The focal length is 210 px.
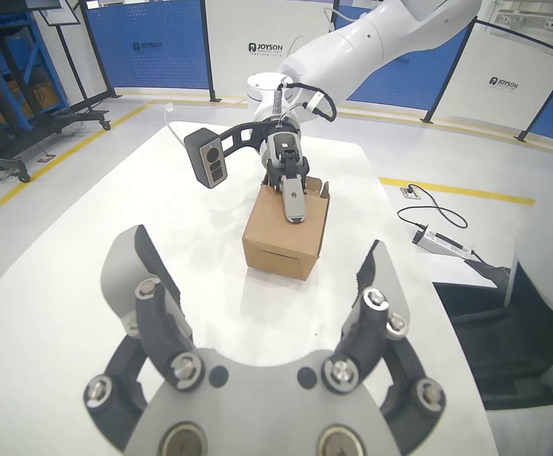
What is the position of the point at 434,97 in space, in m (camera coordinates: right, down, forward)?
(2.223, -1.748, 2.515)

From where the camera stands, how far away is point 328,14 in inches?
81.42

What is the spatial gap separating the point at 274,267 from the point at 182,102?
10.798 ft

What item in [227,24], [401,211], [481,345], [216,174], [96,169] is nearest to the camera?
[216,174]

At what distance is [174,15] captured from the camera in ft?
7.167

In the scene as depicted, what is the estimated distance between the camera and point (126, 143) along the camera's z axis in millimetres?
1885

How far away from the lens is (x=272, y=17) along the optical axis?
2.134 metres

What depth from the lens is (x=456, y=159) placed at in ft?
6.340

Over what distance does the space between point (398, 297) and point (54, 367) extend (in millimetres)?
301

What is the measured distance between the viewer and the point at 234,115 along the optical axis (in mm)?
2479

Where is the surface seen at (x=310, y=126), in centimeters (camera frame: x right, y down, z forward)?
(54.6, -123.7, 239.4)

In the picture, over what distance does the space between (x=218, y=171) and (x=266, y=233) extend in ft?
0.361

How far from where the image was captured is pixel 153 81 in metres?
2.745

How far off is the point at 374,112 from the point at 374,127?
539 mm

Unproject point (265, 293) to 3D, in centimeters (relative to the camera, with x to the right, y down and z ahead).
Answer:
(0.2, 7.9, 26.3)

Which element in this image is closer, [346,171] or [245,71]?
[346,171]

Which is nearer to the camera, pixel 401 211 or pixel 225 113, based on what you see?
pixel 401 211

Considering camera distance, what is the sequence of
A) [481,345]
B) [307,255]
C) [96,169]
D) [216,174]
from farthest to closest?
[96,169] > [481,345] > [216,174] > [307,255]

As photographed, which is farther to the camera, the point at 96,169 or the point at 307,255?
the point at 96,169

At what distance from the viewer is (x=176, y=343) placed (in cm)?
6.5

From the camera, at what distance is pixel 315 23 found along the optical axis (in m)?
2.140

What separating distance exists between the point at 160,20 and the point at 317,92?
3.290m

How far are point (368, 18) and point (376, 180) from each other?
30.2 centimetres
